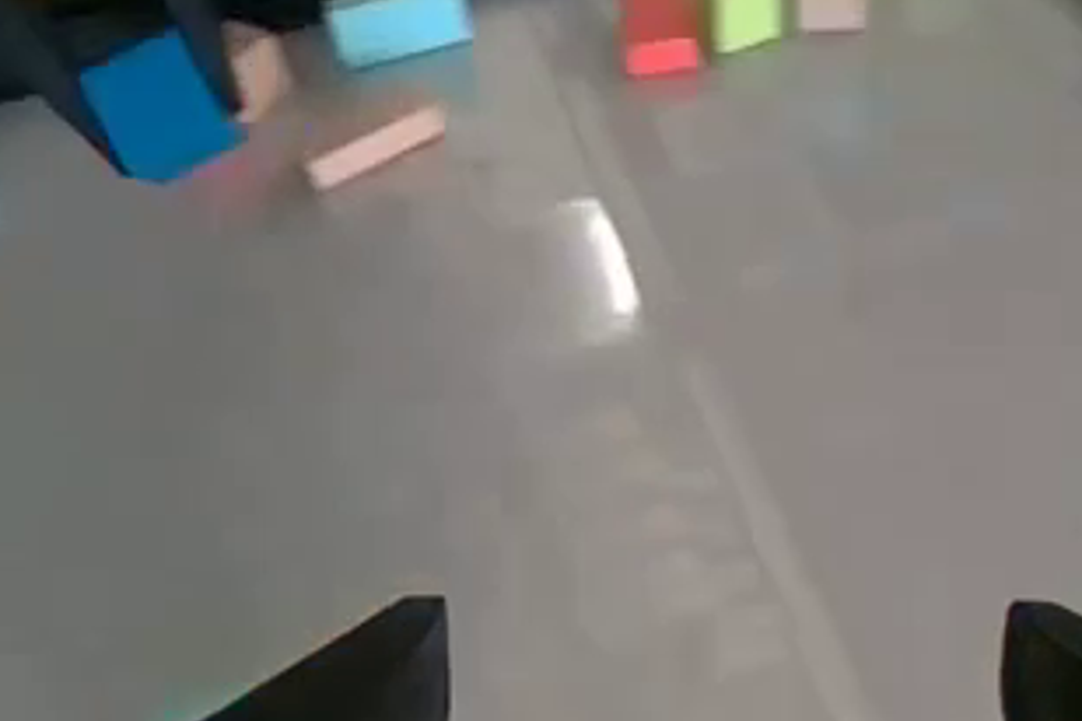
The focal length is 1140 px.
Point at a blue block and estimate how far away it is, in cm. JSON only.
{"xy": [166, 120], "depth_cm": 30.4}
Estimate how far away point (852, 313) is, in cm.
40.0
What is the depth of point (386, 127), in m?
0.479
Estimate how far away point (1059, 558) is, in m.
0.330
